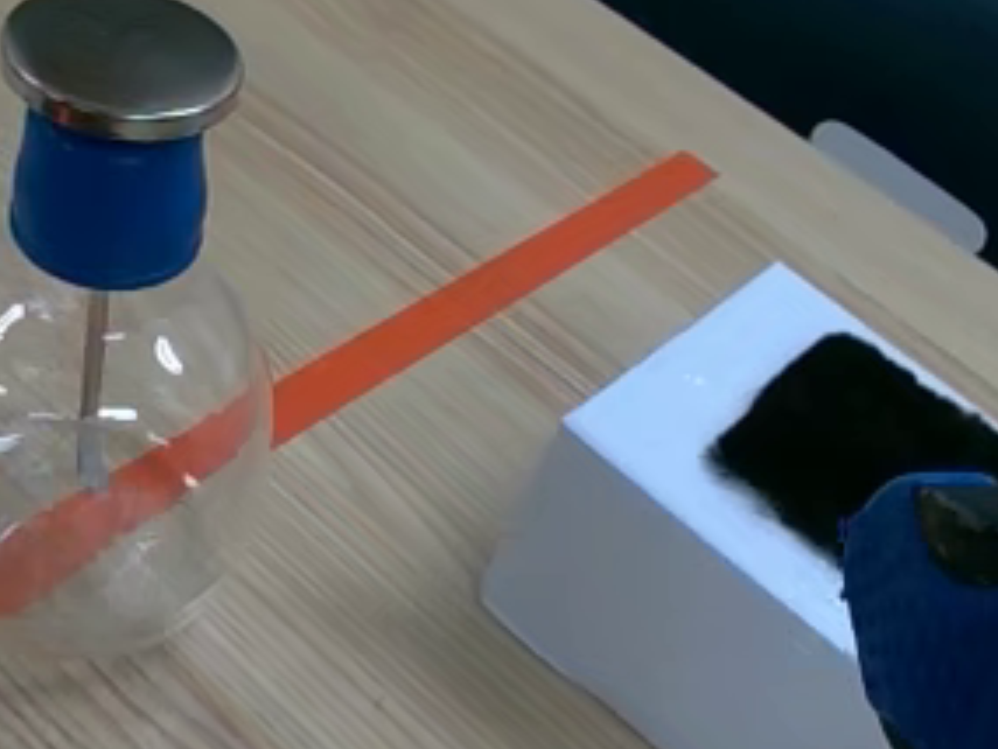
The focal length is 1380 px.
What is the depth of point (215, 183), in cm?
49.3
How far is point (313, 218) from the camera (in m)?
0.49
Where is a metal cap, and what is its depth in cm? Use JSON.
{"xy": [127, 64], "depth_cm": 26.4}
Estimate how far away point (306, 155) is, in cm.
51.8
